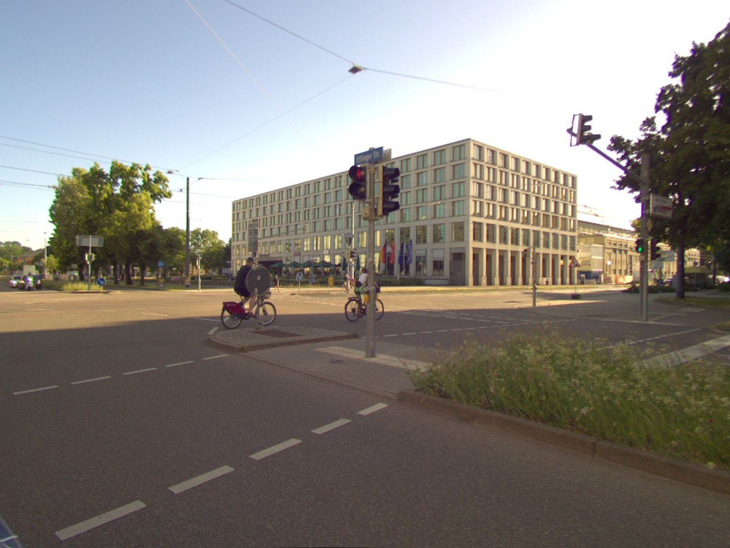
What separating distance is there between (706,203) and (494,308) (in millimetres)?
10015

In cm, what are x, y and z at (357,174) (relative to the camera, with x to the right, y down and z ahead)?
(-13, -160, 748)

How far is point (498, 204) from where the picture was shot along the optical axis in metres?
79.1

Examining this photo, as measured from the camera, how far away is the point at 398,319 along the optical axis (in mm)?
16530

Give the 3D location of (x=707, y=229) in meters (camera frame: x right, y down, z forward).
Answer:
(14.91, -1.88, 21.02)

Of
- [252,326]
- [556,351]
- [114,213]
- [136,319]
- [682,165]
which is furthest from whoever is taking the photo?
[114,213]

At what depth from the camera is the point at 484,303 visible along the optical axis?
28.2 metres

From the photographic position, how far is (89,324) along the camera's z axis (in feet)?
41.0

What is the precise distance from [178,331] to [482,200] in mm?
70062

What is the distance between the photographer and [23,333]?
10.6 m

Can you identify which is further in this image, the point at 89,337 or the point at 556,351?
the point at 89,337

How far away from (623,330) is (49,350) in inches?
599

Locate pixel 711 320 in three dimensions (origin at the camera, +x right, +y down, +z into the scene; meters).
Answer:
(13.32, 1.74, 18.54)

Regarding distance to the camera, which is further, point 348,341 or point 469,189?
point 469,189

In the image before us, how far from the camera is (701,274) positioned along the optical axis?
5673 cm

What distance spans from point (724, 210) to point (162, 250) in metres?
53.1

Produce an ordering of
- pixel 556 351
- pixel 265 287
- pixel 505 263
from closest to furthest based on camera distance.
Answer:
pixel 556 351 → pixel 265 287 → pixel 505 263

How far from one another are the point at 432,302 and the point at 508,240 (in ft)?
191

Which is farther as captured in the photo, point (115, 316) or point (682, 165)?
point (682, 165)

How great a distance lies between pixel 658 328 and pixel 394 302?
44.9ft

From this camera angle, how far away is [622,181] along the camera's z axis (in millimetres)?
24916

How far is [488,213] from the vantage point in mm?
77573

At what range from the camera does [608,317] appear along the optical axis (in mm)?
20275
